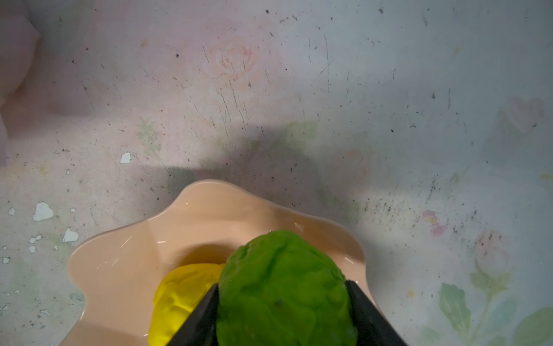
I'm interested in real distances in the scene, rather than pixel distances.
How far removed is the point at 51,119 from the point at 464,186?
0.413 m

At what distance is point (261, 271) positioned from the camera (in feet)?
0.261

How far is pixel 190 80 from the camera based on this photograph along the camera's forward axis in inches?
7.46

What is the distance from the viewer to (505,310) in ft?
0.646

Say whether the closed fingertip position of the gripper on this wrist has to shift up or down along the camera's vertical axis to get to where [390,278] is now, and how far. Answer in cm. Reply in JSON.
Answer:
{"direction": "down", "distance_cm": 4.1}

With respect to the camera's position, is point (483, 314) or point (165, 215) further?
point (483, 314)

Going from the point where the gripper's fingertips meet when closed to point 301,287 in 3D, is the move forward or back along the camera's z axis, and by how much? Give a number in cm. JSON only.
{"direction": "back", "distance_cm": 1.8}

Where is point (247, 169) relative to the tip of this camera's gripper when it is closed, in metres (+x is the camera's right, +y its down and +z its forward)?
(-0.032, -0.060, 0.098)

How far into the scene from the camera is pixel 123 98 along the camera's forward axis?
19.1cm

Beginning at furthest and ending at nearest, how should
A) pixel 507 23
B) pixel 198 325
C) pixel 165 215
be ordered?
pixel 507 23 > pixel 165 215 > pixel 198 325

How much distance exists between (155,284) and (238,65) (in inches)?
8.01

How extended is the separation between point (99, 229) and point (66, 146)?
0.083 meters

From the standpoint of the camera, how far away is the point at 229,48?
7.40 inches

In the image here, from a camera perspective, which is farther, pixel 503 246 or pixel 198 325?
pixel 503 246

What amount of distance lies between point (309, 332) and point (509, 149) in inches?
10.20

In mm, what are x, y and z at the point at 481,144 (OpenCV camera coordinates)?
(196, -34, 190)

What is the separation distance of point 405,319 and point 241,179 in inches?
8.36

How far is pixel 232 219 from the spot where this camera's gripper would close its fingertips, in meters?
0.076

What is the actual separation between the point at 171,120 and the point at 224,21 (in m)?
0.103

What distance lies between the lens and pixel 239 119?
0.191m

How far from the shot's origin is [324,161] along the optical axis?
0.630 feet

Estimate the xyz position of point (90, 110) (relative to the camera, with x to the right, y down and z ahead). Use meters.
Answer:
(-0.188, -0.065, 0.191)

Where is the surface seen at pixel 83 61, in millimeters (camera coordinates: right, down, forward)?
(-192, -109, 189)

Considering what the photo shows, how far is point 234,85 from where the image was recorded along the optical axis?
189mm

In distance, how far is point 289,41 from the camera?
0.187 metres

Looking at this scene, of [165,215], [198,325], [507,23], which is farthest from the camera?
[507,23]

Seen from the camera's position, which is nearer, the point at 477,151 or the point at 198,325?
the point at 198,325
